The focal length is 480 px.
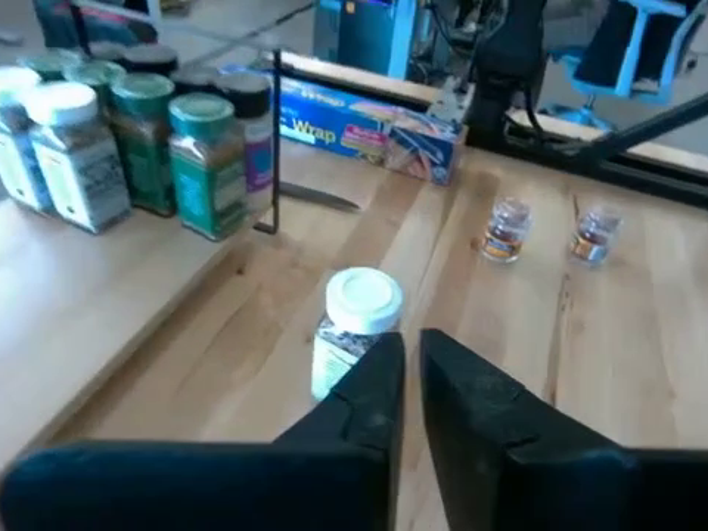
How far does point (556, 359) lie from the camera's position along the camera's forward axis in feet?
1.302

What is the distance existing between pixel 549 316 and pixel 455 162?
8.83 inches

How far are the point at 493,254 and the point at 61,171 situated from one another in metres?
0.386

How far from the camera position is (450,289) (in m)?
0.449

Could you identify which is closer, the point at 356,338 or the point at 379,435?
the point at 379,435

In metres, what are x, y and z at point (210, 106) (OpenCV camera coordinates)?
(-0.104, -0.115, 0.348)

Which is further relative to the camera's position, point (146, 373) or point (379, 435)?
point (146, 373)

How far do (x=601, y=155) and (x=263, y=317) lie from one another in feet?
1.629

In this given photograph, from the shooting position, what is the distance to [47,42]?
7.791 ft

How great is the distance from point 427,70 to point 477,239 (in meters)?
2.240

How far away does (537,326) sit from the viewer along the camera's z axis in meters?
0.423

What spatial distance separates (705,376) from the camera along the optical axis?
0.397 meters

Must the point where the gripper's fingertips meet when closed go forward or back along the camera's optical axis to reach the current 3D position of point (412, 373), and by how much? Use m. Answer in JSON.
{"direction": "forward", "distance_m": 0.264}

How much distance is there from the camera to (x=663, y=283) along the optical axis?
48.5 centimetres

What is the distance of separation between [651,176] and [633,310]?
0.893 feet

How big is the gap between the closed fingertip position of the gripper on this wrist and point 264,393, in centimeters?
26.1

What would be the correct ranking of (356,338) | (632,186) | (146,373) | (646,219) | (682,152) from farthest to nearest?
1. (682,152)
2. (632,186)
3. (646,219)
4. (146,373)
5. (356,338)

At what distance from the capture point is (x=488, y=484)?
6.3cm

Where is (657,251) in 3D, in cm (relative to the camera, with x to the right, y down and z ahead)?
(34.0, -1.6, 52.7)

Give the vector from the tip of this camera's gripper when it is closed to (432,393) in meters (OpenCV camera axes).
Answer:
(0.003, 0.004, -0.020)

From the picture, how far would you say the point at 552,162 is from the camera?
647mm

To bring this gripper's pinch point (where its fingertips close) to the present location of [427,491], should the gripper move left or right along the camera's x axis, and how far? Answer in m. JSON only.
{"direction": "right", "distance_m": 0.035}

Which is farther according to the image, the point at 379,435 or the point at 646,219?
the point at 646,219

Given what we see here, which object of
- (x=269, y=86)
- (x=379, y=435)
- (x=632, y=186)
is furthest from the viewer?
(x=632, y=186)

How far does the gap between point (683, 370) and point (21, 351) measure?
504 millimetres

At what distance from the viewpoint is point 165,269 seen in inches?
14.59

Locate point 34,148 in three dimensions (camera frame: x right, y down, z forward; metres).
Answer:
(-0.235, -0.086, 0.353)
